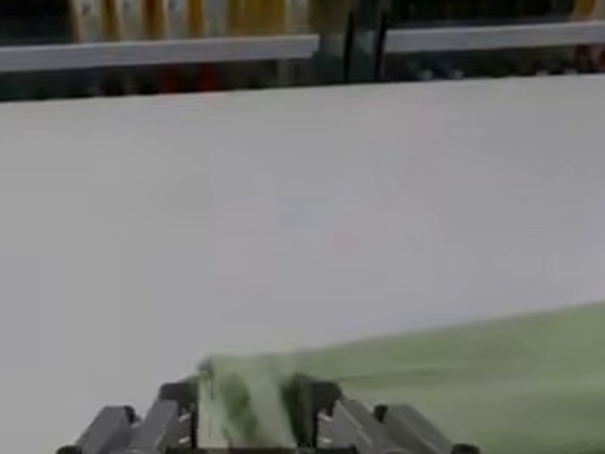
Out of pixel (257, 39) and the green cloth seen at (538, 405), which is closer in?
The green cloth seen at (538, 405)

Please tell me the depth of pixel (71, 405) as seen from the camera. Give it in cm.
26.5 cm

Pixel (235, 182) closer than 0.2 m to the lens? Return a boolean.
False

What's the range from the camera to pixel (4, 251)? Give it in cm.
36.0 cm

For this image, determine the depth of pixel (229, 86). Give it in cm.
128.4 cm

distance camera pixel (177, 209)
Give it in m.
0.420 m

